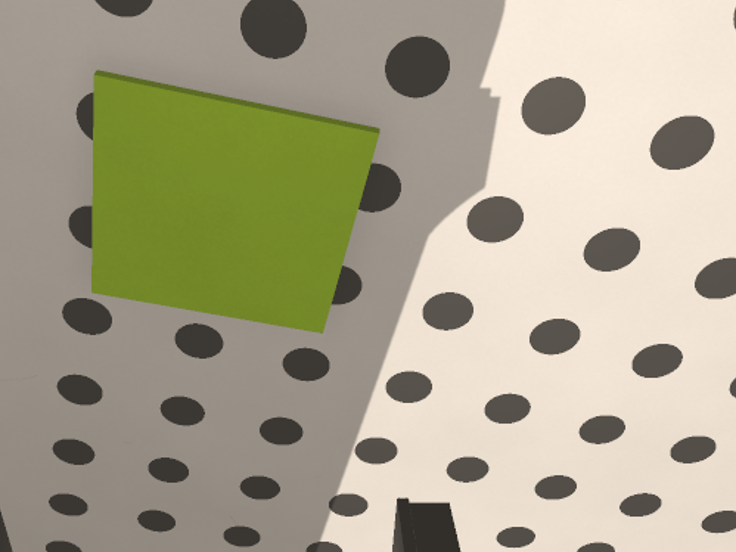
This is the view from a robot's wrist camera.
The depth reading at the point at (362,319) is 199 mm.
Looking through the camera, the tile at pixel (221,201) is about 174 mm away.
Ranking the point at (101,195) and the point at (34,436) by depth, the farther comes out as the point at (34,436).
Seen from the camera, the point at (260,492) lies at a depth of 246 mm.
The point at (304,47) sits 154 mm from the camera.
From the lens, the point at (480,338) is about 204 mm away.
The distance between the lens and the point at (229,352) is 206 mm.
